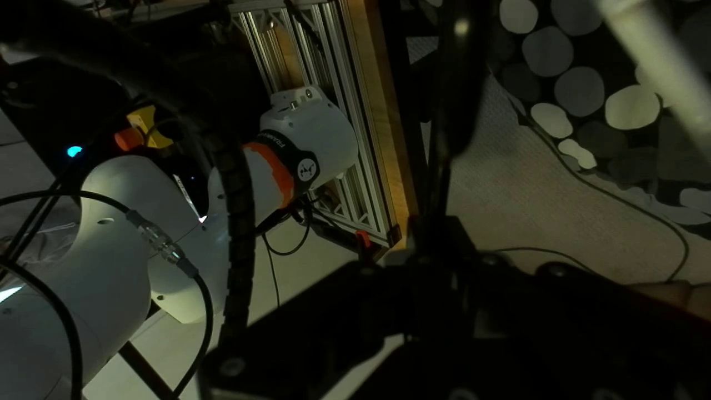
Q: For the spot at (x=315, y=19) and the spot at (x=514, y=258), whose distance to the camera is larger?
A: the spot at (x=514, y=258)
Q: Please report the distance between the lens and the spot at (x=565, y=239).
A: 4.9 ft
Q: Estimate depth: the spot at (x=671, y=200).
A: 1.5 ft
